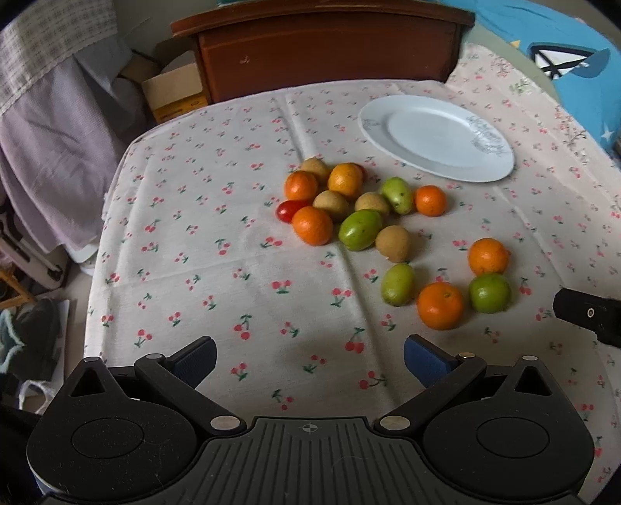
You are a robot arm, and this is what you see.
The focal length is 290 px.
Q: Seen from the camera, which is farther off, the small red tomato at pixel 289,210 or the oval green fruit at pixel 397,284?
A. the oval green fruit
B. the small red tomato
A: B. the small red tomato
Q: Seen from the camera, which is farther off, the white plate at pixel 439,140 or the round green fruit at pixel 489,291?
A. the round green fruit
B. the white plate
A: B. the white plate
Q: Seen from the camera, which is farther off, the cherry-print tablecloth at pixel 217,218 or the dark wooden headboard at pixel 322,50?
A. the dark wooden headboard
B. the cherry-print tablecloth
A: A. the dark wooden headboard
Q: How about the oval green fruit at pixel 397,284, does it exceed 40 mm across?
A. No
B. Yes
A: A. No
